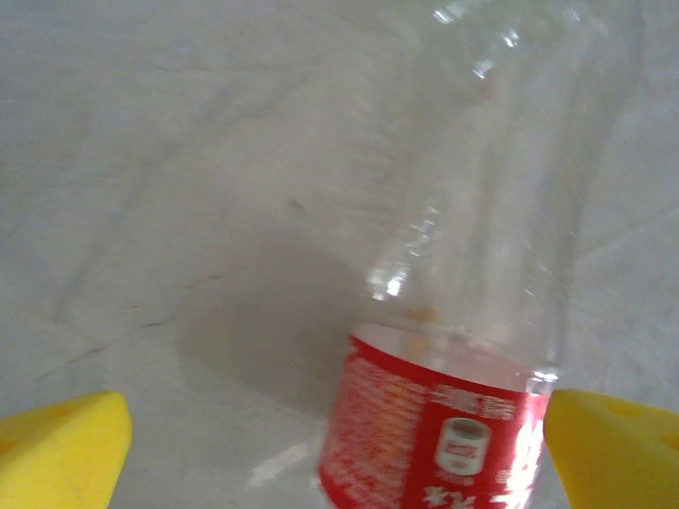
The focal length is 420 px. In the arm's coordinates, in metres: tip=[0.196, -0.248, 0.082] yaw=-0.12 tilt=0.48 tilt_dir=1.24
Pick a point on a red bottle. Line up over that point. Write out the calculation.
Red bottle: pixel (435, 424)
Spot straight below the gripper: (317, 354)
Gap right in the image ≈ 0.024 m
Gap up in the image ≈ -0.005 m
Image right, in the arm's axes = (cos(yaw), sin(yaw)) = (cos(-0.12), sin(-0.12)) = (0.993, -0.120)
Image up, in the arm's axes = (-sin(yaw), cos(yaw)) = (0.120, 0.993)
Move = gap right × image right + gap up × image up = 0.024 × (0.993, -0.120) + (-0.005) × (0.120, 0.993) = (0.023, -0.008) m
New position = tip + move = (0.196, -0.248) + (0.023, -0.008) = (0.219, -0.256) m
Length of the move = √(0.023² + (-0.008)²) = 0.024 m
Lined up to begin with (within 0.02 m)? 0.024 ≥ 0.02, so no
